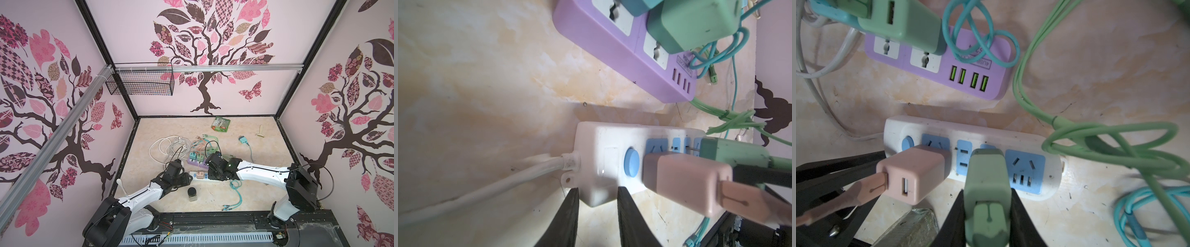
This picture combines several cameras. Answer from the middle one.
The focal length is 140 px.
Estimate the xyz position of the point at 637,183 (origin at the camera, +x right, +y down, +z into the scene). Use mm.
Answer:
(32, 49, 108)

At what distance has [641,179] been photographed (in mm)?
110

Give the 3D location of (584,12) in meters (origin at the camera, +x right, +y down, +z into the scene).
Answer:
(-0.008, -0.057, 0.080)

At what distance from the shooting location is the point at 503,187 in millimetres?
85

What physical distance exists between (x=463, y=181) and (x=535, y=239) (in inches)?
2.35

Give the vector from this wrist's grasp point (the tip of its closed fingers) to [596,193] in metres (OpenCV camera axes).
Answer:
(0.000, -0.006, -0.008)

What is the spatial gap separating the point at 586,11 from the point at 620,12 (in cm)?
2.8

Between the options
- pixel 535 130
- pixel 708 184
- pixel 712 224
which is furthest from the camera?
pixel 712 224

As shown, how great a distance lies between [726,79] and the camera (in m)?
0.315

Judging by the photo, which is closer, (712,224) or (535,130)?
(535,130)

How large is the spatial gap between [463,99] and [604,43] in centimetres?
9.2

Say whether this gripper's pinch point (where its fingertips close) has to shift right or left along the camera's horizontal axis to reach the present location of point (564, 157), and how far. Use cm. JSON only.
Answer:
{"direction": "left", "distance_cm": 2.2}

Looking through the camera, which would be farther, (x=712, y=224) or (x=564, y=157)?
(x=712, y=224)

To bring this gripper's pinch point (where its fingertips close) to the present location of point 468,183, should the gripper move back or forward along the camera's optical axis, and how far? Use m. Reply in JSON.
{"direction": "back", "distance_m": 0.018}

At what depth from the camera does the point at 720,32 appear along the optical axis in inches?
3.62

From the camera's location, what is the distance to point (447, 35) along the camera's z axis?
0.231 ft

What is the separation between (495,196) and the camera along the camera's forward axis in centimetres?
8.3

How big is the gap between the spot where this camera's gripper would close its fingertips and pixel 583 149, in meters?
0.032

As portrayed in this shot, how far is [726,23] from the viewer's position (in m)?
0.085

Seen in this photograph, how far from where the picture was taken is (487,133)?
3.16 inches

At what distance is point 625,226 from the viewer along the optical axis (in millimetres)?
72

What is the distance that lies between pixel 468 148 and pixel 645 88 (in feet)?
0.500

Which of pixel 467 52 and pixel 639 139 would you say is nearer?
pixel 467 52

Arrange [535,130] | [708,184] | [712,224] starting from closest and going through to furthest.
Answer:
[708,184] < [535,130] < [712,224]

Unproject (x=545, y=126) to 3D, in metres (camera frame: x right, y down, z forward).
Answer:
(-0.037, 0.006, 0.098)

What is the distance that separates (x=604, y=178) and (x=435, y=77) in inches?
4.12

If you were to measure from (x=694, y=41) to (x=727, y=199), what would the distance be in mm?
100
